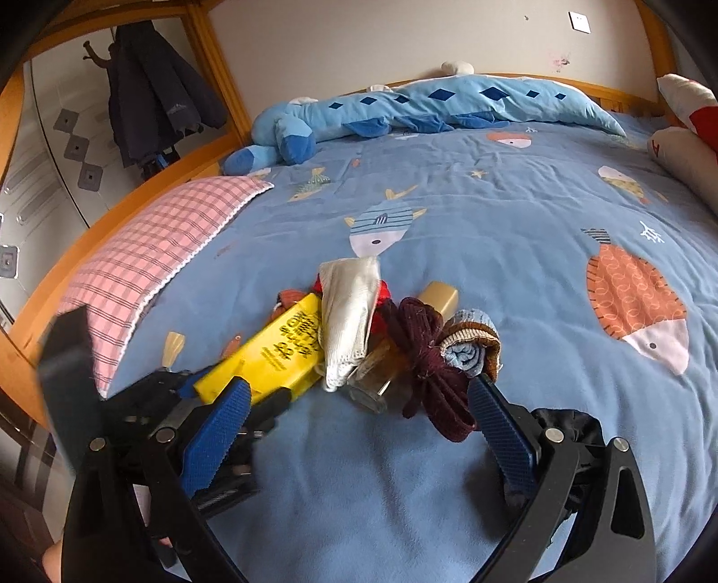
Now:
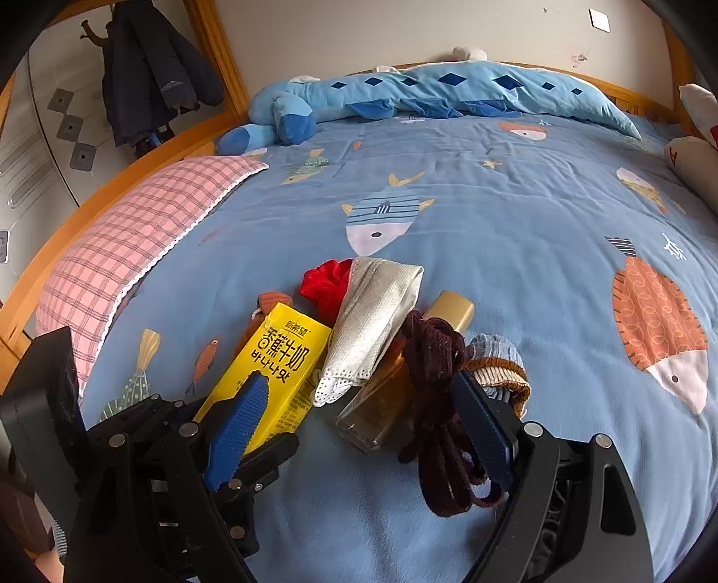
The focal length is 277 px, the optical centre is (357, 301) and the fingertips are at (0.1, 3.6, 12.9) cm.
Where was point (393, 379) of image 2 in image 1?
[388, 350]
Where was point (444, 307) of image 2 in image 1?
[431, 294]
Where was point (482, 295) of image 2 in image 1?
[466, 284]
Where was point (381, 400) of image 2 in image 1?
[382, 364]
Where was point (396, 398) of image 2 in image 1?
[393, 361]
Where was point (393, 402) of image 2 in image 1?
[392, 363]
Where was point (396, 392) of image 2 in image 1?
[392, 357]
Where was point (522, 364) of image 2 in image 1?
[492, 326]
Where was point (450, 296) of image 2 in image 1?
[437, 285]
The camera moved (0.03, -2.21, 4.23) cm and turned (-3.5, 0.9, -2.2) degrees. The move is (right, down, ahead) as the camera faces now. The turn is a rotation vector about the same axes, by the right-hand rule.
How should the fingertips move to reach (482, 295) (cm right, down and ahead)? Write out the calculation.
Same point in image 1: (466, 284)
Lens distortion: small
With the camera's turn undone = (466, 284) rotated by (3.5, -0.9, 2.2) degrees = (462, 271)
Parallax in y = 271 - 295 = -24 px
Pixels from centre = 271 - 301 = -30 px
Depth = (focal length × move down - pixels from centre × move ahead) / parallax = (277 × (-2.21) - (-30) × 4.23) / (-24) = (-612.17 - (-126.9)) / (-24) = -485.27 / (-24) = 20.2 cm
Right of the camera ≈ 9.8 cm
Down from the camera ≈ -0.5 cm
From the fingertips = (right, down, depth) - fingertips = (9.8, -0.5, 20.2) - (0.1, 3.6, 12.9) = (9.7, -4.1, 7.3) cm
If I closed now, would that point be between the fingertips? no
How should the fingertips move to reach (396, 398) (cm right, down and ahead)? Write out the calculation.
Same point in image 1: (393, 361)
Lens distortion: too large to triangulate
Depth by eye ≈ 13.9 cm
Right of the camera ≈ 2.0 cm
Down from the camera ≈ 5.2 cm
From the fingertips = (right, down, depth) - fingertips = (2.0, 5.2, 13.9) - (0.1, 3.6, 12.9) = (1.9, 1.6, 1.0) cm
If I closed now, would that point be between the fingertips? maybe
